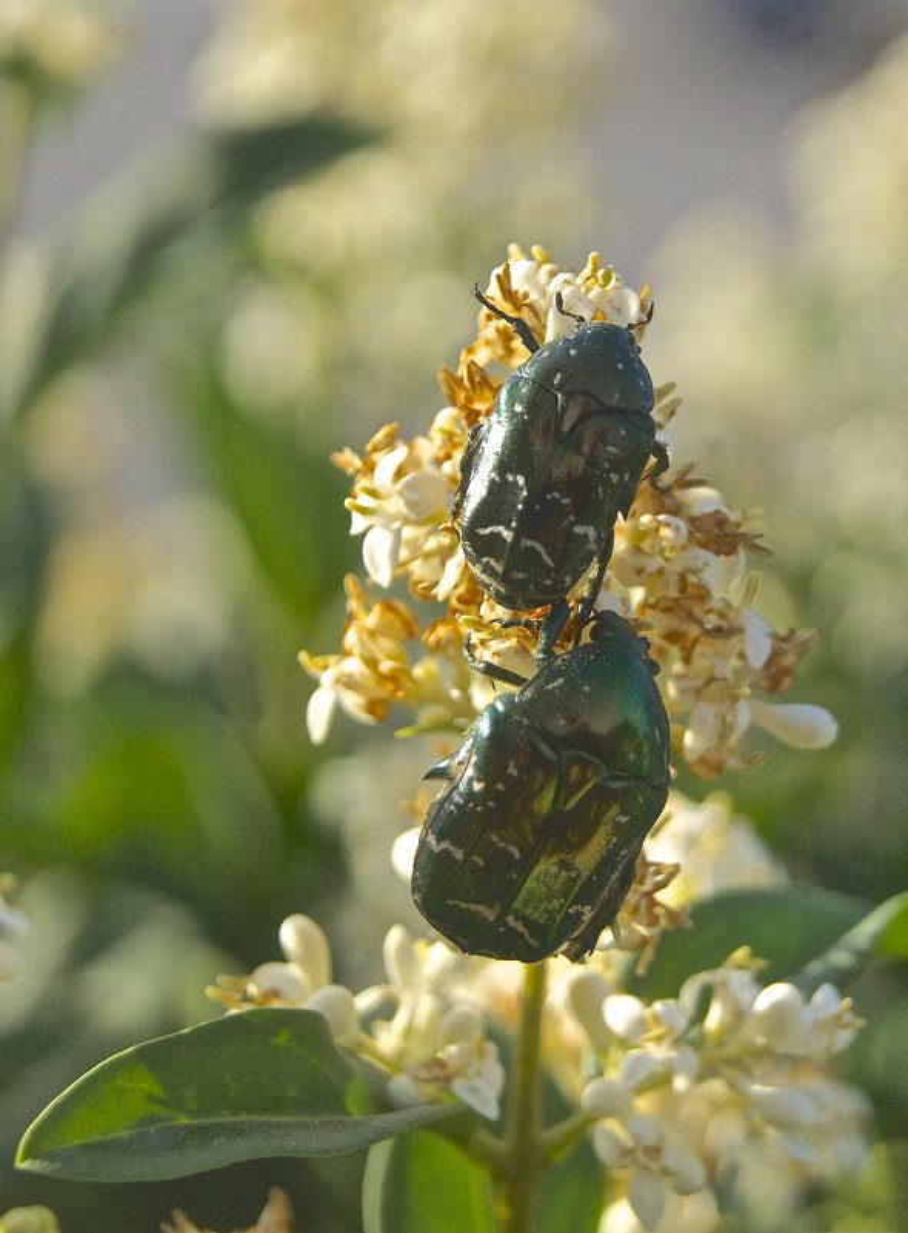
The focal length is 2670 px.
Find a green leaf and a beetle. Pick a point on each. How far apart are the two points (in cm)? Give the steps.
Green leaf: pixel (211, 1104), depth ≈ 16.7 cm
Beetle: pixel (547, 802), depth ≈ 16.6 cm
Gap in the image plane ≈ 2.8 cm
Depth gap = 16.7 - 16.6 = 0.1 cm
Straight-line distance = √(gap in the image plane² + depth gap²) = √(2.8² + 0.1²) = 2.8 cm
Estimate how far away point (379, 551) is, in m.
0.182
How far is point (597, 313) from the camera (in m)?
0.185
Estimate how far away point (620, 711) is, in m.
0.170
